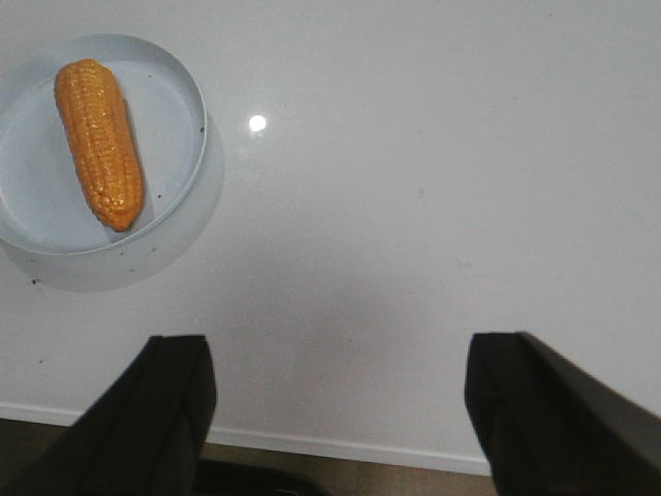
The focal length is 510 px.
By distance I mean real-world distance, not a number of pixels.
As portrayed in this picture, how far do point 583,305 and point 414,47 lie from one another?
0.233 meters

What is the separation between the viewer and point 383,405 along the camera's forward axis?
1.072 ft

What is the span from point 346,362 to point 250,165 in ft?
0.534

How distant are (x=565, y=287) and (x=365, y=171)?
160 mm

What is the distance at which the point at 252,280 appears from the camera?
1.178ft

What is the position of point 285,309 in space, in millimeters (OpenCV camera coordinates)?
(-29, 51, 351)

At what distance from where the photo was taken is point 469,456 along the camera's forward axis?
31.5 centimetres

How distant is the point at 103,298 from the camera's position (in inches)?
14.25

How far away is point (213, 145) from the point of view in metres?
0.396

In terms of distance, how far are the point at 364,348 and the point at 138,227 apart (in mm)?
186

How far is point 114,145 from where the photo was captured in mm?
359

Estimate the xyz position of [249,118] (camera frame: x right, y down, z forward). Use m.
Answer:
(-0.061, -0.093, 0.401)

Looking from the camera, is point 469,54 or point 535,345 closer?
point 535,345

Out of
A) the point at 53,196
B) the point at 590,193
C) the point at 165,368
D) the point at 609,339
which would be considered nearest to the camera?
the point at 165,368

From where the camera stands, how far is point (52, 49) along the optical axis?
16.23 inches

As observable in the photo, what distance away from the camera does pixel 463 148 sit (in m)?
0.380

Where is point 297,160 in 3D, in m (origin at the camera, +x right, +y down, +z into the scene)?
(-0.022, -0.057, 0.386)

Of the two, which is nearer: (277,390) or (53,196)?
(277,390)

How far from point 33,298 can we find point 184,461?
33.5 cm

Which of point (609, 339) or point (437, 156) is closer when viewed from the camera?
point (609, 339)

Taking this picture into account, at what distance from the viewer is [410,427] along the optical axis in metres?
0.322

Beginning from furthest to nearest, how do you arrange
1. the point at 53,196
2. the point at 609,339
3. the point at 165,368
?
the point at 53,196 > the point at 609,339 > the point at 165,368

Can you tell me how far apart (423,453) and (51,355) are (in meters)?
0.256
